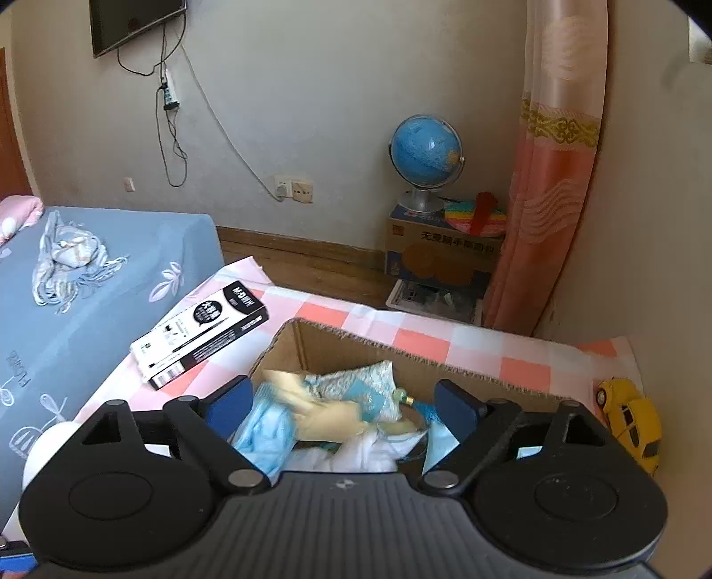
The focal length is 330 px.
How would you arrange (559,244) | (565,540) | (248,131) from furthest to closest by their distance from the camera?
(248,131), (559,244), (565,540)

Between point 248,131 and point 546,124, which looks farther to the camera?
point 248,131

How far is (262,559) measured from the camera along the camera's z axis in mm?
37

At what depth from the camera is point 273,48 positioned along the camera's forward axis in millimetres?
871

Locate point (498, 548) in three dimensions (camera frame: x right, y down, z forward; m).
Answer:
(0.024, 0.039, 0.038)

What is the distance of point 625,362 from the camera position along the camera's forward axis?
287 mm

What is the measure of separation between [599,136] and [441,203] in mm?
559

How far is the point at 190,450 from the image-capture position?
0.065 meters

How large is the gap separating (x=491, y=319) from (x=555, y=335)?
202mm

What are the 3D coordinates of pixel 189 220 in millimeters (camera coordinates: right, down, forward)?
(-380, -207, 733)

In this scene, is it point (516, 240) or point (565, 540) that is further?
point (516, 240)

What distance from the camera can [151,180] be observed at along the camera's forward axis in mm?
1456

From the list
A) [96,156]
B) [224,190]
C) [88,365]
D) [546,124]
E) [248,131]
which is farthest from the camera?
[96,156]

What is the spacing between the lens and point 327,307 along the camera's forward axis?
37.0cm

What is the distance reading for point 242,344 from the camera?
33.9 cm

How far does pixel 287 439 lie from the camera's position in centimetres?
20.8

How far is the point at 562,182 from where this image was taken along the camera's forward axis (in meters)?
0.511

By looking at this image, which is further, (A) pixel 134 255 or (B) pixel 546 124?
(A) pixel 134 255

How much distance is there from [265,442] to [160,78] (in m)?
1.577

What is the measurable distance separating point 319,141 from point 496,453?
3.879 feet

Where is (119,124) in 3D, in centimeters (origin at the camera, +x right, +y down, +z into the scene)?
(-120.1, -96.5, 126.9)

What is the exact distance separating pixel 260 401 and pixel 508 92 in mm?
1018

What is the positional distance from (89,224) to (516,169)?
4.014ft
